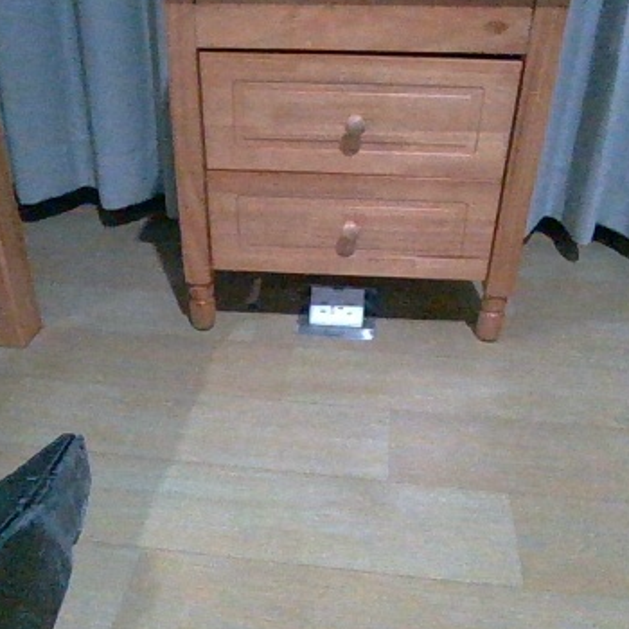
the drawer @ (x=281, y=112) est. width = 0.137 m
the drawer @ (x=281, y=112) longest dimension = 0.366 m
